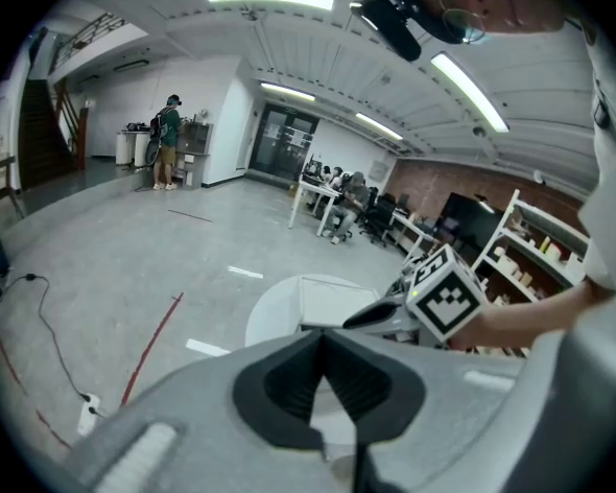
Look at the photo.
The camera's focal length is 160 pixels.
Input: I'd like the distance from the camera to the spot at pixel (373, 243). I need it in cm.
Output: about 347 cm
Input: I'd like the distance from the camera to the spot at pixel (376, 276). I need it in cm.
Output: about 222 cm
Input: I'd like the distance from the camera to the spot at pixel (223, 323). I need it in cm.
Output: about 96 cm
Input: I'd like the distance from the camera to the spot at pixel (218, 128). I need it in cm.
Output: about 258 cm
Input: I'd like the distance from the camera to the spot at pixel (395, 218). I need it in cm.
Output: about 435 cm
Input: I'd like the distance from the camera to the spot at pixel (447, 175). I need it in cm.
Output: about 283 cm
